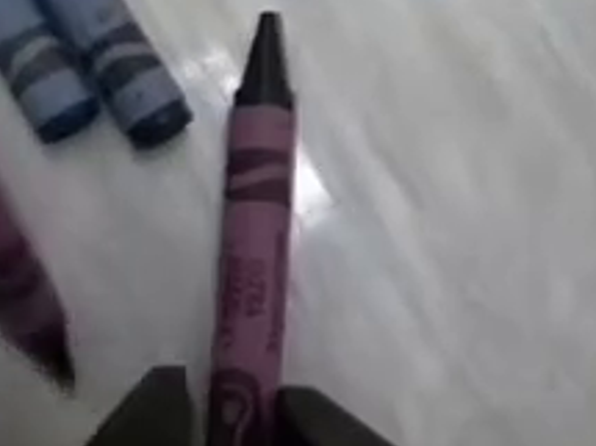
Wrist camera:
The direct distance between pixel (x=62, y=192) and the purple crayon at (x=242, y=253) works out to 23 mm.
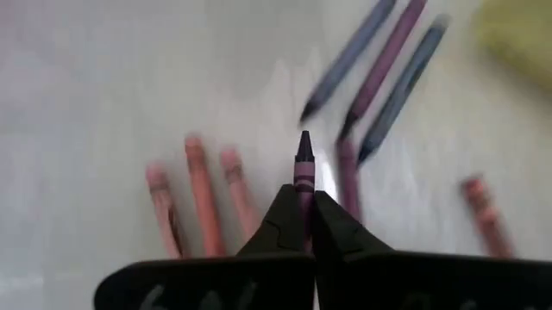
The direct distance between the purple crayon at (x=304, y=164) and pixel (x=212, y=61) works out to 103 mm.
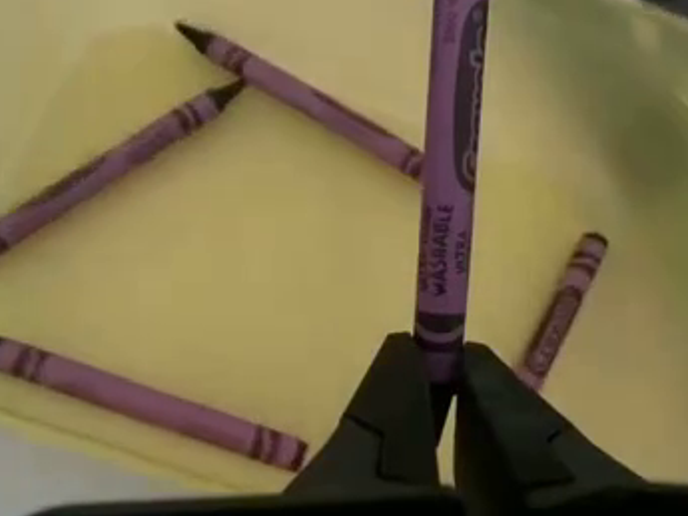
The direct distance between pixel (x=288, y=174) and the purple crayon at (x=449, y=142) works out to 135 mm.
